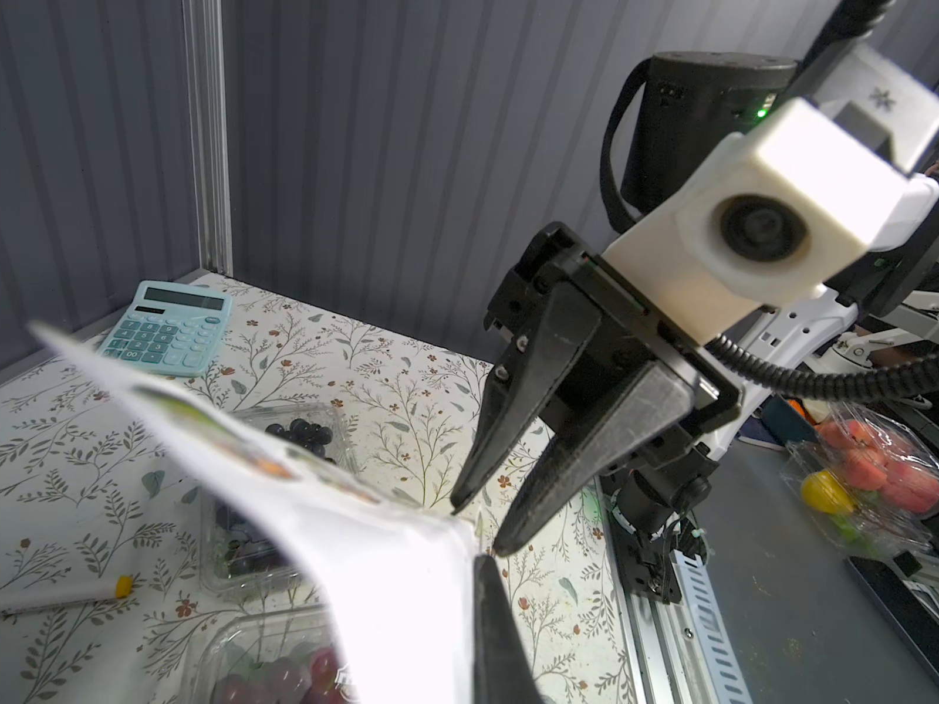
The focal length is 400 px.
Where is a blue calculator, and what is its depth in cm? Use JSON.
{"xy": [167, 333], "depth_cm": 52.9}
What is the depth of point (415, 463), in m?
0.507
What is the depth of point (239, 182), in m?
0.701
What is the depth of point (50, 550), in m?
0.326
